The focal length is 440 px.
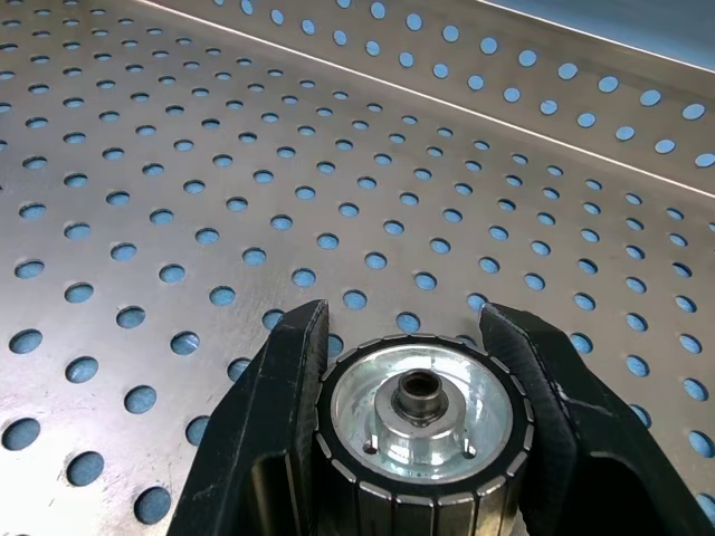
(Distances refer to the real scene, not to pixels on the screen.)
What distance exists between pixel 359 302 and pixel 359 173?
0.056 m

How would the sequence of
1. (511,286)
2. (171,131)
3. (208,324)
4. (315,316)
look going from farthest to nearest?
1. (171,131)
2. (511,286)
3. (208,324)
4. (315,316)

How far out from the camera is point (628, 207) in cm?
16.7

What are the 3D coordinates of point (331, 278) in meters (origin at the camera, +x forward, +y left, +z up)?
(0.126, 0.006, -0.002)

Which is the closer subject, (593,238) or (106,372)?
(106,372)

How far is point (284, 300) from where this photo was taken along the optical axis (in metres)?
0.119

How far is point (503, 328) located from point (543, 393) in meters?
0.021

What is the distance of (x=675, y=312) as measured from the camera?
136 mm

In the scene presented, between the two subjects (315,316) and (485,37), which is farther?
(485,37)

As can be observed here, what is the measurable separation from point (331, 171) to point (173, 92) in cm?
7.7

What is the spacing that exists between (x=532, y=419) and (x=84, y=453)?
0.089m

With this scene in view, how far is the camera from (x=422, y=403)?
69mm

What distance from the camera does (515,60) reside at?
0.176 metres

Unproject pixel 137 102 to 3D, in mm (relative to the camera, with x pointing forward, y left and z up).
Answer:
(168, 85, 67)

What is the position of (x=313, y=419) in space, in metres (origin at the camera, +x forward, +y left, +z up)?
(0.073, 0.007, -0.025)

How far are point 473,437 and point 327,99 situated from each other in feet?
0.510

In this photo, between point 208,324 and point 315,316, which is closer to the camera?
point 315,316

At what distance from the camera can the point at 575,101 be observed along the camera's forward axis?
0.584ft

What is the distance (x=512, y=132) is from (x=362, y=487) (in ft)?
0.558

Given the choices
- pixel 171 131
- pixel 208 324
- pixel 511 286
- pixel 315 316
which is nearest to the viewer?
pixel 315 316

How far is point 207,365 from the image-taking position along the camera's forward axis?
105mm

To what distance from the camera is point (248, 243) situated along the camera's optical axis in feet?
0.427

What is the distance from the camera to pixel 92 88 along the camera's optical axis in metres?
0.170
